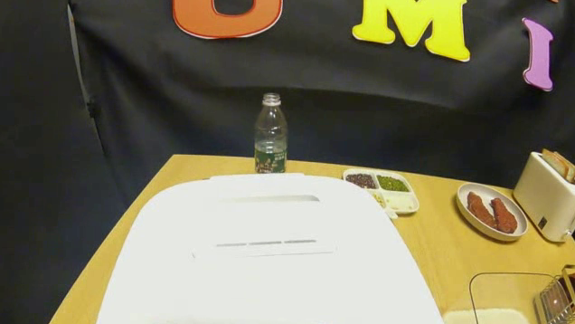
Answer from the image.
The distance from the surface at (184, 12) to the surface at (179, 313) is 70 centimeters.
The distance from the camera to the surface at (184, 12) is 57 centimeters.
From the viewpoint of this photo, the surface at (185, 126) is 71 centimeters away.
Between the surface at (212, 48) and the surface at (423, 217), the one more in the foreground is the surface at (423, 217).
In the comparison between the surface at (40, 273) and the surface at (179, 313), the closer to the camera is the surface at (179, 313).
